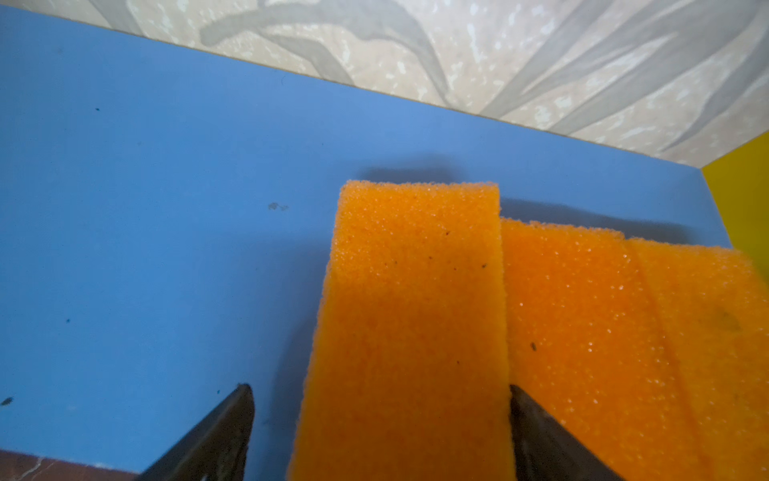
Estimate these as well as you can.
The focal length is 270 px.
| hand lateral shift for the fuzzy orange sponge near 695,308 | Right 5.4 inches |
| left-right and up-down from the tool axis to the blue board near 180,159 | Left 4.2 inches, up 2.4 inches |
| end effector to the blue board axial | 3.3 inches |
